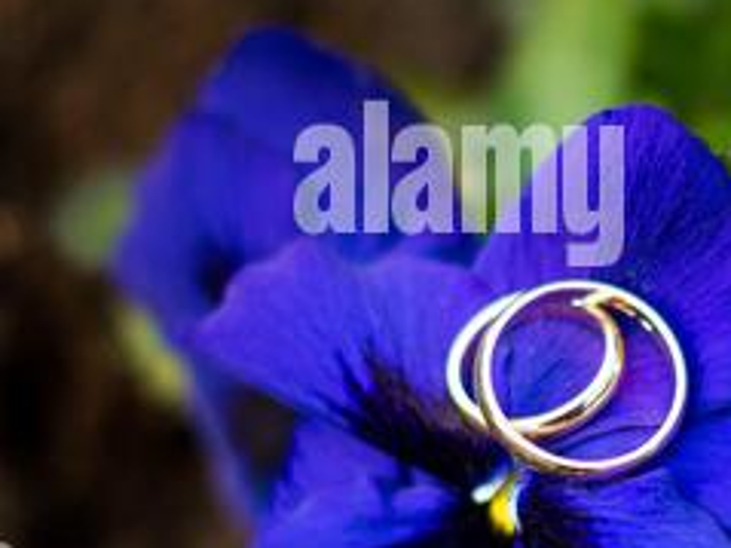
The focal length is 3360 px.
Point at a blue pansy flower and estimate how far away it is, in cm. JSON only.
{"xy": [243, 218], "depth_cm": 40.3}
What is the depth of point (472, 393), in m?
0.349
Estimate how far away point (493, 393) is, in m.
0.344
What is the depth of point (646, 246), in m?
0.340
